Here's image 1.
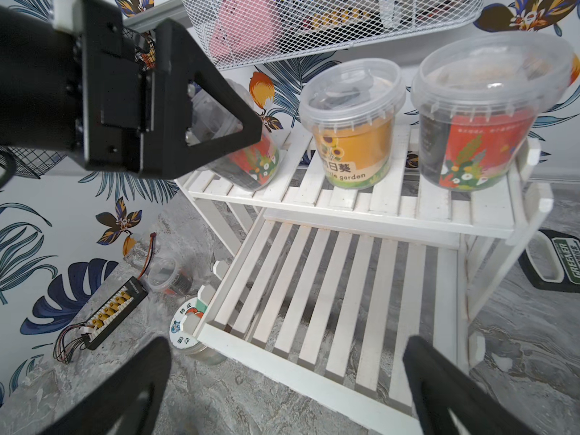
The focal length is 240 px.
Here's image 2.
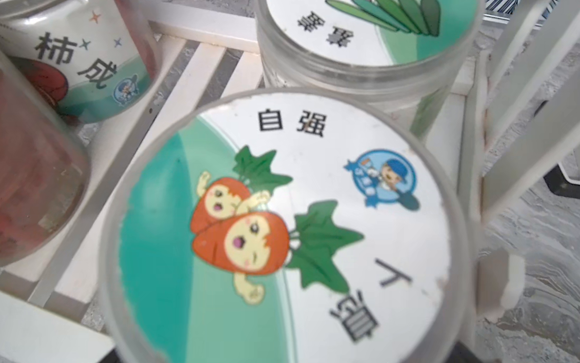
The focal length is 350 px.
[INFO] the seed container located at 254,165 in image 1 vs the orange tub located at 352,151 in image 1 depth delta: 4.6 centimeters.
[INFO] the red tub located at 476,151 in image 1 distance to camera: 13.8 centimeters.
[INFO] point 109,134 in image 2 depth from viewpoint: 21.0 centimeters.
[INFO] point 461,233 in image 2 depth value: 7.4 centimeters.
